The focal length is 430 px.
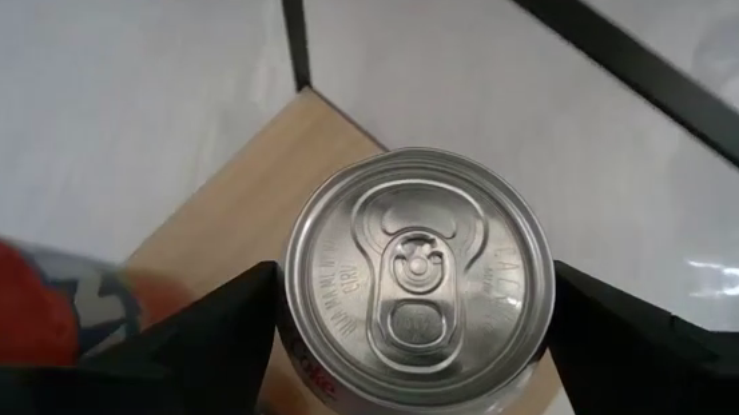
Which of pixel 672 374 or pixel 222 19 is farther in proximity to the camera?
pixel 222 19

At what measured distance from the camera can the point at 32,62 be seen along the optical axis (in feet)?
0.903

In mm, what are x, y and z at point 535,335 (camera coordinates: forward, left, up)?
(88, -33, -26)

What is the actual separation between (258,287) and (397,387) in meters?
0.035

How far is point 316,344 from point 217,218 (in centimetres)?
13.6

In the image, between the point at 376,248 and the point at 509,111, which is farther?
the point at 509,111

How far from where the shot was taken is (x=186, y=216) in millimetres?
205

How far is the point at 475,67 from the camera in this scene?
0.956ft

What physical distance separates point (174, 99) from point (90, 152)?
0.199ft

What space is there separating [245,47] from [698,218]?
31.1 centimetres

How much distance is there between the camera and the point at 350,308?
0.293ft

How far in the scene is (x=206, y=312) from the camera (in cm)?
7.5

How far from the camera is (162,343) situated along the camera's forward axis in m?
0.064

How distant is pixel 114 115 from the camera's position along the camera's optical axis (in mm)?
269

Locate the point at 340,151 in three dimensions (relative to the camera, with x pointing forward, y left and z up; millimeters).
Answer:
(219, 15, 28)

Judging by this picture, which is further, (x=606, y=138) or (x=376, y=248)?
(x=606, y=138)

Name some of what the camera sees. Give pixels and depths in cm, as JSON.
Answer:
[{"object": "silver can", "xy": [416, 280], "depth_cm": 9.1}]

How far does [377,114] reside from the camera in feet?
0.914
